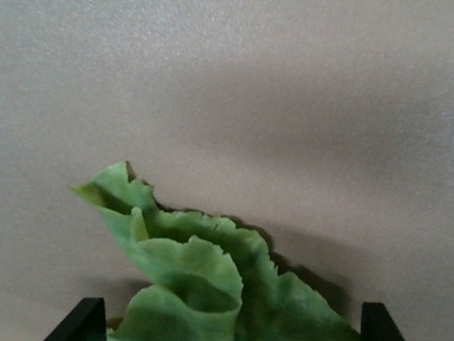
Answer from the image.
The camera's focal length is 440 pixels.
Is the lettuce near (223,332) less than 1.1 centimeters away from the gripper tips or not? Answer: no
